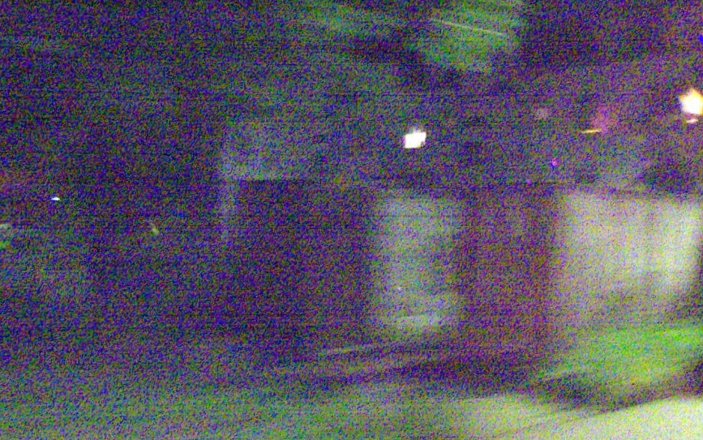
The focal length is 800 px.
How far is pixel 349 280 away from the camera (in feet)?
30.6

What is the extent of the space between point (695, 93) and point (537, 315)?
18876mm

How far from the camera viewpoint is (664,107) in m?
24.7

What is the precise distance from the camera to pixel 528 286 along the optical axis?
787 cm

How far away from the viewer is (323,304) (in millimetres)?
9051

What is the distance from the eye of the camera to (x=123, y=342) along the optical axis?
8.42 m

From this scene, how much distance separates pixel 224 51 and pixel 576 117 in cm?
2054

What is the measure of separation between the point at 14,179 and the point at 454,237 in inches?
288

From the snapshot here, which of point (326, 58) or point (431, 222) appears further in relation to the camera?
point (431, 222)

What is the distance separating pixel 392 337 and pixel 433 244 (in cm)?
119

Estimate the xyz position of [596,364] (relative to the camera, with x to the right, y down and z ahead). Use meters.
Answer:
(2.20, 1.24, 6.97)

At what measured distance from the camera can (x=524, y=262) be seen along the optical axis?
7.93 meters

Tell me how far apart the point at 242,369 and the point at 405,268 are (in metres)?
2.44

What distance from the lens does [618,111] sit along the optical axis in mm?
25909

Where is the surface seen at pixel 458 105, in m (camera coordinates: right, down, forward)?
(4.21, -4.27, 31.07)

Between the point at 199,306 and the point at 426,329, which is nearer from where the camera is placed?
the point at 426,329

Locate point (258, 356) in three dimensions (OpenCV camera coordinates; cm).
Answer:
(-102, 148, 917)

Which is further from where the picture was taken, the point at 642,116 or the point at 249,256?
the point at 642,116

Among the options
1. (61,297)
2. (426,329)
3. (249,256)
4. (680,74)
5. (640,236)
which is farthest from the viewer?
(680,74)

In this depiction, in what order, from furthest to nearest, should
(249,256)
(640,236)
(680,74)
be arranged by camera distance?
(680,74), (249,256), (640,236)

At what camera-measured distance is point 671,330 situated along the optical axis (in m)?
8.01

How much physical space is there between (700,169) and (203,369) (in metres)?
20.1

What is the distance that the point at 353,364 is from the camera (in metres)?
8.82
